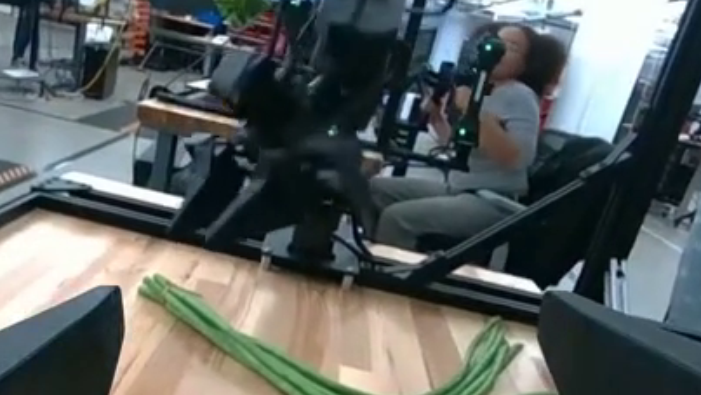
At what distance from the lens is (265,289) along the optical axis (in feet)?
2.08

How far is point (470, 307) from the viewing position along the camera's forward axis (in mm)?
727

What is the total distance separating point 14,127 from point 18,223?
3989 mm

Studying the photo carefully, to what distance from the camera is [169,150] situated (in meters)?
1.85

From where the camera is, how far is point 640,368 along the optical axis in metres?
0.08

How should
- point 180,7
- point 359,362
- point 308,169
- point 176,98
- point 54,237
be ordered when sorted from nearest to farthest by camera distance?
point 308,169, point 359,362, point 54,237, point 176,98, point 180,7

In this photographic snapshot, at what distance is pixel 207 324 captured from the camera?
1.680 ft

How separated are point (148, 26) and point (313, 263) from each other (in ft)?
16.44

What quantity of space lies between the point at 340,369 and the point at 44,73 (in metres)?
5.51

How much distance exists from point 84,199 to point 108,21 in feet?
16.17

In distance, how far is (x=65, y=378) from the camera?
7.9 centimetres

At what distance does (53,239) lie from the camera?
2.037ft

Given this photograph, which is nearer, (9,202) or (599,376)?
(599,376)

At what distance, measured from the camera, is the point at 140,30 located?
5082mm

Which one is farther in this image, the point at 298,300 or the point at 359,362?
the point at 298,300

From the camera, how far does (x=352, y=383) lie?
19.77 inches

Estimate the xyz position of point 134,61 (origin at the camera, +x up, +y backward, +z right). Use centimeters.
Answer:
(129.6, -523.3, -206.0)

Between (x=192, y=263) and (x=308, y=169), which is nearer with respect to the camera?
(x=308, y=169)

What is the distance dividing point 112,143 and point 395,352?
4.04 metres

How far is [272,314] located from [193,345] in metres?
0.11

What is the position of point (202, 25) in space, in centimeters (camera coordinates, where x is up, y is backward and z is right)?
(156.8, -507.3, -135.2)

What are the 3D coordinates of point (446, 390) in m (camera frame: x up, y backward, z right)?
(-0.175, -0.514, 0.085)

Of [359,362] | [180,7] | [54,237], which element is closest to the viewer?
[359,362]
